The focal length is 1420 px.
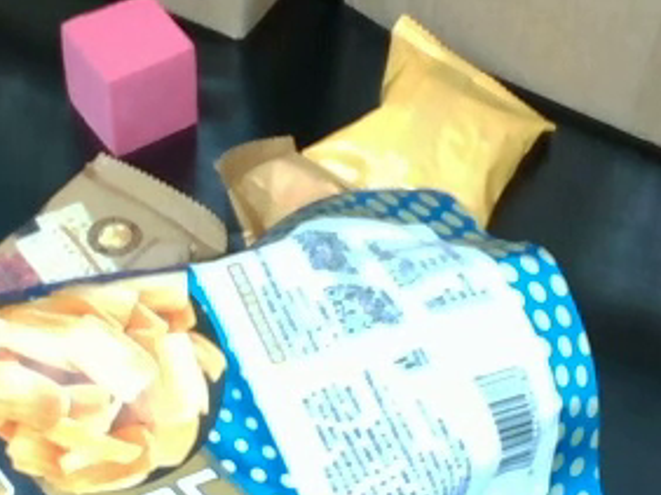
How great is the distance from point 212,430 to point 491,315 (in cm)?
9.3

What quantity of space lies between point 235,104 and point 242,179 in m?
0.069

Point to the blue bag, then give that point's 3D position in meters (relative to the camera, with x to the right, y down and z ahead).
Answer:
[212,472], at (-0.033, 0.062, 0.389)

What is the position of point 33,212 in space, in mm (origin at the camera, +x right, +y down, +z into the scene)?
(-107, -13, 517)

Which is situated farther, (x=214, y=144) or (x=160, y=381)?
(x=214, y=144)

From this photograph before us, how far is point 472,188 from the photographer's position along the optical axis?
1.675ft

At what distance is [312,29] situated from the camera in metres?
0.595

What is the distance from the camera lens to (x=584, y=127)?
56.6 centimetres

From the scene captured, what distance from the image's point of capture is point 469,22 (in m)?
0.566

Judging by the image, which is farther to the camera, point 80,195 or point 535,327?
point 80,195

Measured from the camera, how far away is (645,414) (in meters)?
0.476

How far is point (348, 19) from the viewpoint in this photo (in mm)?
600

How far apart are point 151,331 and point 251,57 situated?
0.661 ft

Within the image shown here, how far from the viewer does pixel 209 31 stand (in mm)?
590

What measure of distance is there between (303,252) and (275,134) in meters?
0.132

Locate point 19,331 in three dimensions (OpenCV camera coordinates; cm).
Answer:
(-8.9, 2.4, 40.8)

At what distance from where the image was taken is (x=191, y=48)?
20.82 inches
